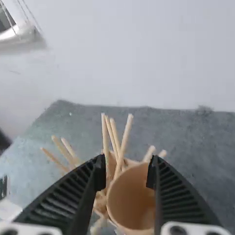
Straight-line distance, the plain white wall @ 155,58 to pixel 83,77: 230 mm.
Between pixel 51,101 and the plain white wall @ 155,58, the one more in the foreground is the plain white wall @ 155,58.
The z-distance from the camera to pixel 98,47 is 528 mm.
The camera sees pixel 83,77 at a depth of 629 mm.
